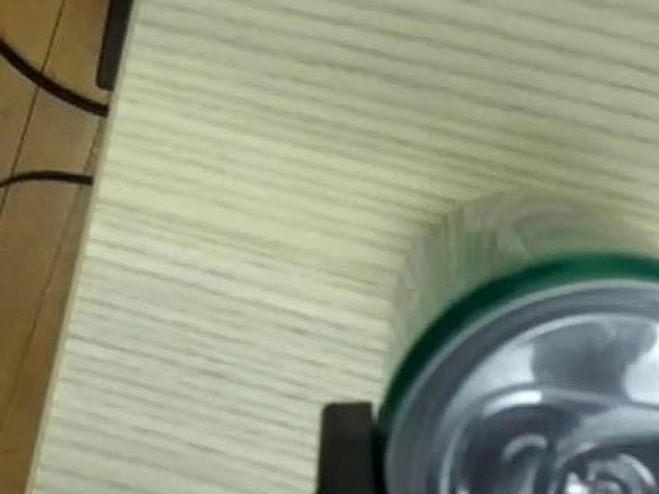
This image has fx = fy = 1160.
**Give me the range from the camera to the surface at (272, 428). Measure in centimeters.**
Its depth is about 26.9 centimeters.

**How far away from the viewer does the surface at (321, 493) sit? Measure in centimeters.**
13.9 centimeters, roughly.

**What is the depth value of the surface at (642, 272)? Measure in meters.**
Around 0.146 meters.

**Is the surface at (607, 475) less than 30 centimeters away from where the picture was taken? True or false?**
true

